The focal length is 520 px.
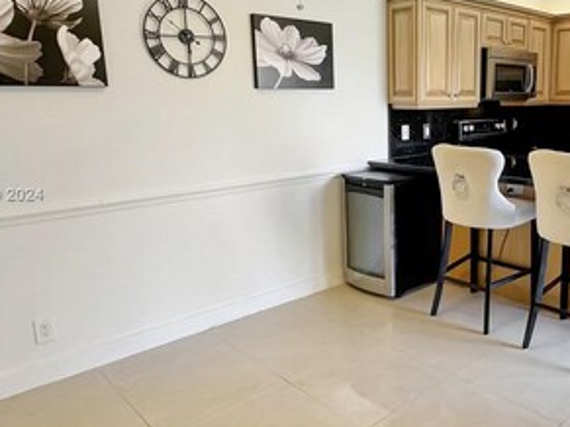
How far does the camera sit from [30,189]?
278cm

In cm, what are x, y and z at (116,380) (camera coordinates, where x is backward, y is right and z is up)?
(-289, -77, -82)

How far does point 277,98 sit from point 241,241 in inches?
36.6

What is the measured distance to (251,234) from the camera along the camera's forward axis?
345 cm

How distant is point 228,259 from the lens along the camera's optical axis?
11.2 ft

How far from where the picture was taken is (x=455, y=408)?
7.34ft

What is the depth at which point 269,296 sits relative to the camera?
358 centimetres

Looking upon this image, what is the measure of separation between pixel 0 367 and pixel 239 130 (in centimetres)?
164

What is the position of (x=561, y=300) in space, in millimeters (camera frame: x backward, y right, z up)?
(-2916, 1716, -551)

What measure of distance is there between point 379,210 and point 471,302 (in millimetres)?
887

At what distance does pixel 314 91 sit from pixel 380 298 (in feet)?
4.89

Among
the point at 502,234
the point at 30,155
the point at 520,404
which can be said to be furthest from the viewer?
the point at 502,234

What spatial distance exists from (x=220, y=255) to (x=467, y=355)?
159 centimetres

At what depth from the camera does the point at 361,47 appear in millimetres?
3684

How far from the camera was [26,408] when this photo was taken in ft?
9.03

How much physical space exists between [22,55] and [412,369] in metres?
2.31

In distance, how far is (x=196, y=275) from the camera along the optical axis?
131 inches

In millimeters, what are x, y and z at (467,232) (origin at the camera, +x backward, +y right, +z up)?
(-3524, 1319, -136)

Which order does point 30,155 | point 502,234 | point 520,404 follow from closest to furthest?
1. point 520,404
2. point 30,155
3. point 502,234

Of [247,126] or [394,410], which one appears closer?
[394,410]

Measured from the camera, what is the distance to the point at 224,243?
337 cm

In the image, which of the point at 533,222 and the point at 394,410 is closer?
the point at 394,410

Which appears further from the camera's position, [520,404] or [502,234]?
[502,234]
